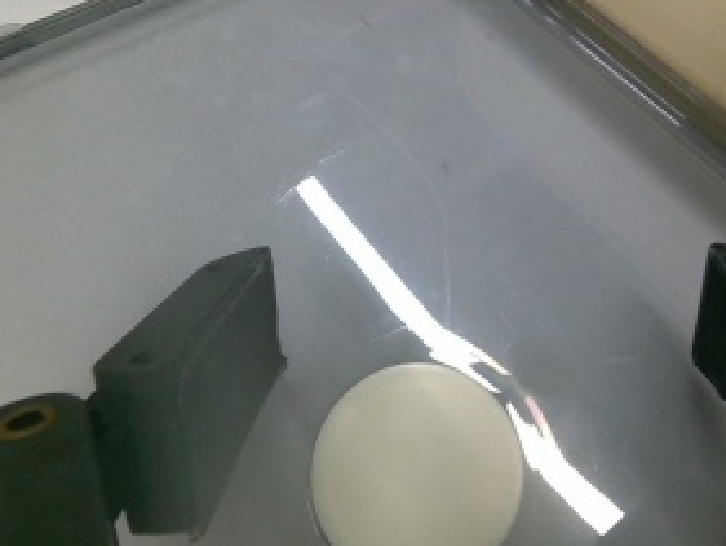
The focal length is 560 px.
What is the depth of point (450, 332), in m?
0.110
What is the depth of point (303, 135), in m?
0.135
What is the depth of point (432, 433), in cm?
9.7
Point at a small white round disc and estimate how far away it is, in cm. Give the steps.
Location: (417, 459)
Edges: (313, 460), (520, 460)
Size in the image = 520 − 313 = 207 px
Actual size ≈ 3.5 cm
Distance = focal length × actual size ÷ size in the image = 560 × 3.5 ÷ 207 = 9.5 cm
